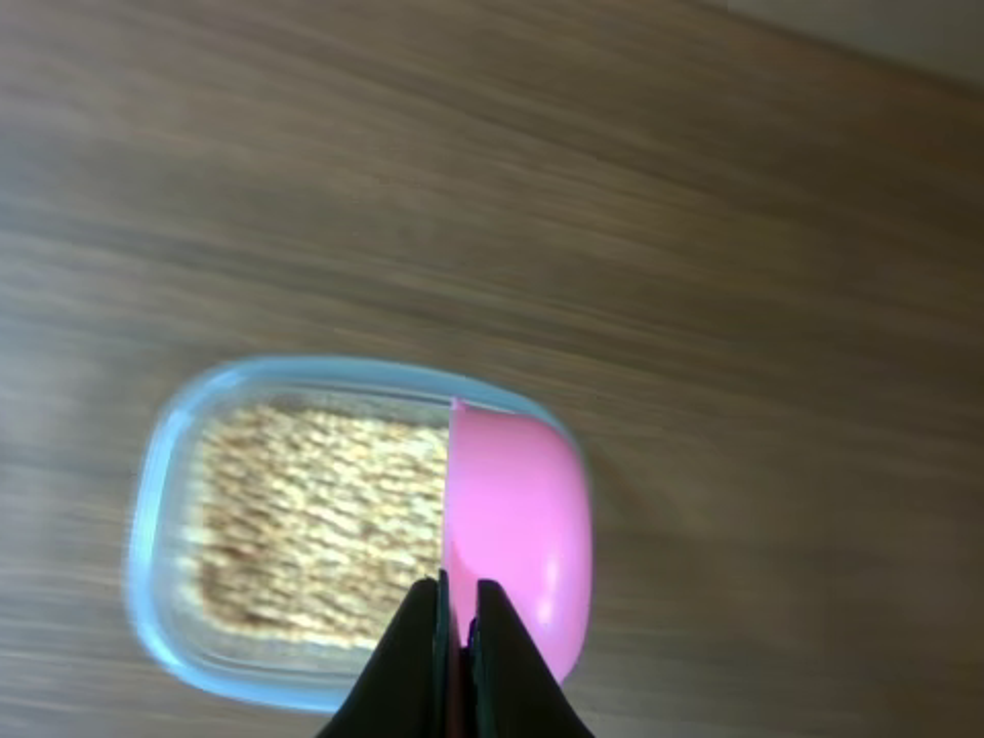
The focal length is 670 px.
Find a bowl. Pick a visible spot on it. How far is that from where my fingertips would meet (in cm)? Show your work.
Where the fingertips would meet: at (457, 612), depth ≈ 9.5 cm
Bowl: at (244, 659), depth ≈ 22.7 cm
Forward = object depth - fingertip depth = 22.7 - 9.5 = 13.2 cm
Right of the fingertips ≈ -7.3 cm
Down from the fingertips ≈ 6.5 cm
Total distance = √(forward² + right² + down²) = √(13.2² + (-7.3)² + 6.5²) = 16.4 cm
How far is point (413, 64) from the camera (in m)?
0.37
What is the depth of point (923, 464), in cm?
39.7
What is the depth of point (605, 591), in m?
0.33
